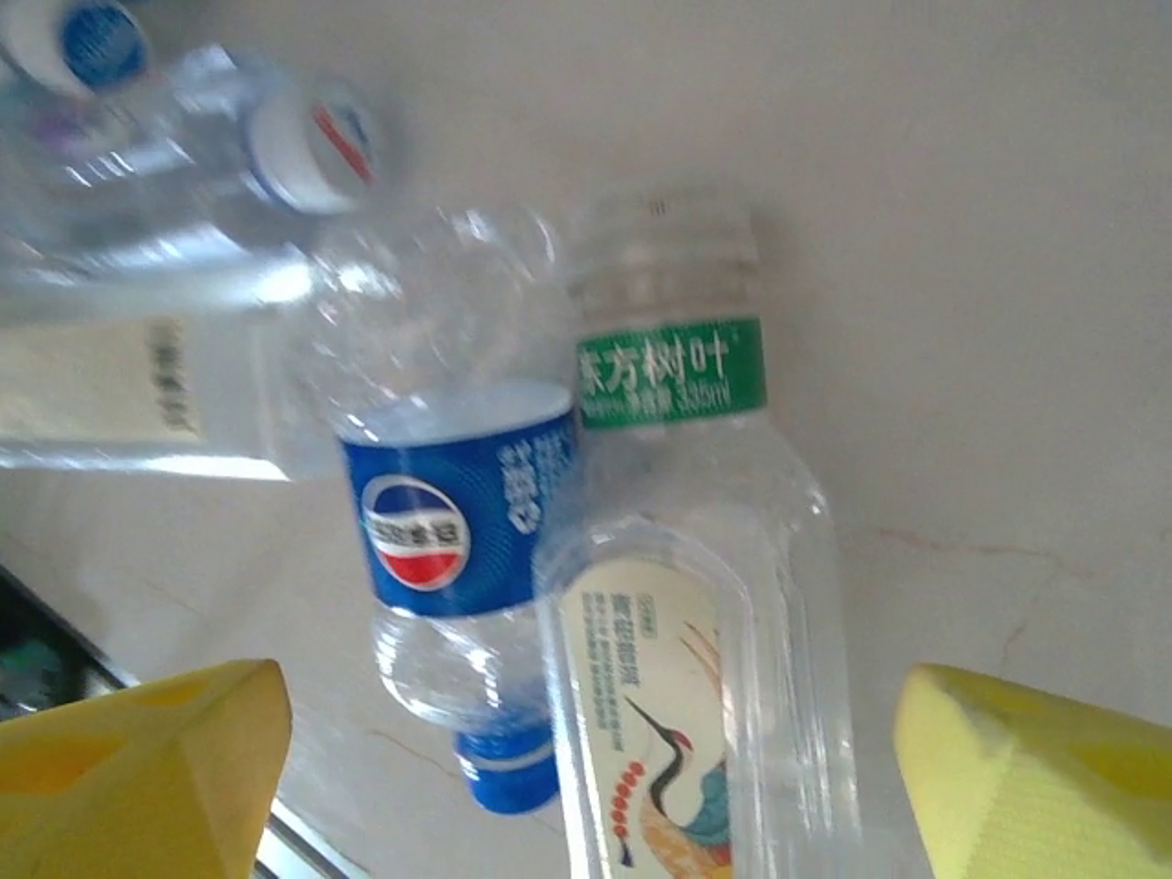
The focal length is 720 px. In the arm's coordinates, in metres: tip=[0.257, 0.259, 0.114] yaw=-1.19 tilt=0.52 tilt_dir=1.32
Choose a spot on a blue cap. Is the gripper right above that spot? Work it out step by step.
Blue cap: pixel (510, 770)
Spot straight below the gripper: (685, 594)
Gap right in the image ≈ -0.054 m
Gap up in the image ≈ -0.068 m
Image right, in the arm's axes = (cos(yaw), sin(yaw)) = (cos(-1.19), sin(-1.19)) = (0.372, -0.928)
Image up, in the arm's axes = (-sin(yaw), cos(yaw)) = (0.928, 0.372)
Move = gap right × image right + gap up × image up = -0.054 × (0.372, -0.928) + (-0.068) × (0.928, 0.372) = (-0.083, 0.025) m
Target = tip + move = (0.257, 0.259) + (-0.083, 0.025) = (0.174, 0.284) m
Length of the move = √((-0.083)² + 0.025²) = 0.087 m
Lined up (within 0.02 m)? 0.087 ≥ 0.02, so no
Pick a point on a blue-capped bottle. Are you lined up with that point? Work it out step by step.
Blue-capped bottle: pixel (436, 367)
Spot straight below the gripper: (685, 594)
Gap right in the image ≈ -0.058 m
Gap up in the image ≈ 0.039 m
Image right, in the arm's axes = (cos(yaw), sin(yaw)) = (cos(-1.19), sin(-1.19)) = (0.372, -0.928)
Image up, in the arm's axes = (-sin(yaw), cos(yaw)) = (0.928, 0.372)
Move = gap right × image right + gap up × image up = -0.058 × (0.372, -0.928) + 0.039 × (0.928, 0.372) = (0.015, 0.068) m
Target = tip + move = (0.257, 0.259) + (0.015, 0.068) = (0.272, 0.327) m
Length of the move = √(0.015² + 0.068²) = 0.070 m
Lined up (within 0.02 m)? 0.070 ≥ 0.02, so no
